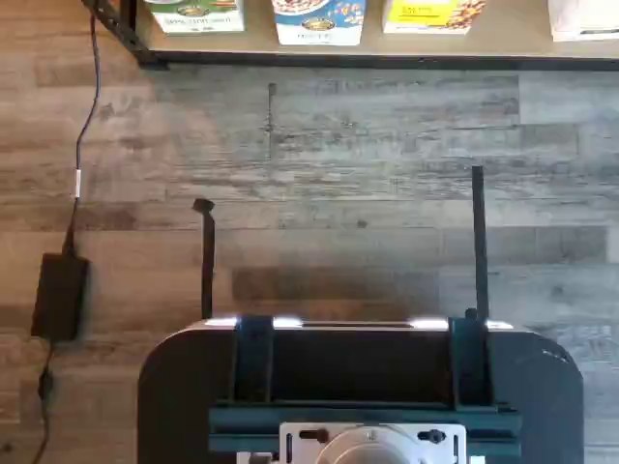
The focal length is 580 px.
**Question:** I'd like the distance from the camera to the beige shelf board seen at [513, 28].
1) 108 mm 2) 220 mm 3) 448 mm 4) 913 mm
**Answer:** 4

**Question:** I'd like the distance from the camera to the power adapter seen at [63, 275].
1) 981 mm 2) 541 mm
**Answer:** 1

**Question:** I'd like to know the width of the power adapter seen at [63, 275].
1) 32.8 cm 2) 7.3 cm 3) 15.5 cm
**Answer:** 2

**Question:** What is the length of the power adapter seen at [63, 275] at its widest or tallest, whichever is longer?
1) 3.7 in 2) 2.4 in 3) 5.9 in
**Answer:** 3

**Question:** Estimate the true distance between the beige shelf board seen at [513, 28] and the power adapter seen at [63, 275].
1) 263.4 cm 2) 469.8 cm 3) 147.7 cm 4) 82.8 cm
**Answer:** 4

